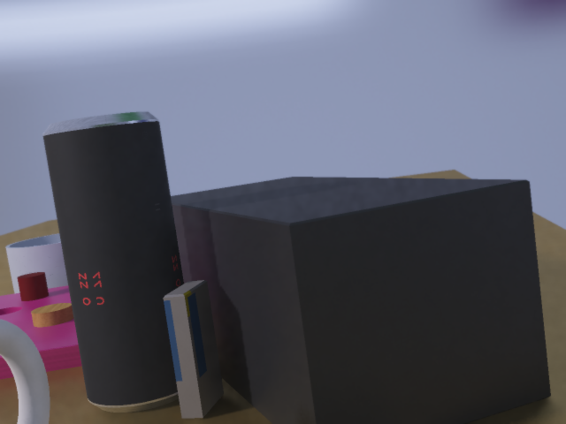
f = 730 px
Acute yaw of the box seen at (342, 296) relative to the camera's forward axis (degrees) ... 21
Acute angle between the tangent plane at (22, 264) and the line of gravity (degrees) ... 1
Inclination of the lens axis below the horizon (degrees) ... 6
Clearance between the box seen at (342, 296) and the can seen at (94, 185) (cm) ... 1.0
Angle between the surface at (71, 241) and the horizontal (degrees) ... 90
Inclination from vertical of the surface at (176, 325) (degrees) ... 0
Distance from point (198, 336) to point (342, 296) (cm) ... 9.1
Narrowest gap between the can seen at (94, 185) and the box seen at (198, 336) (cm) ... 0.7
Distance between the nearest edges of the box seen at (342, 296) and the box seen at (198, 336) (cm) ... 0.6
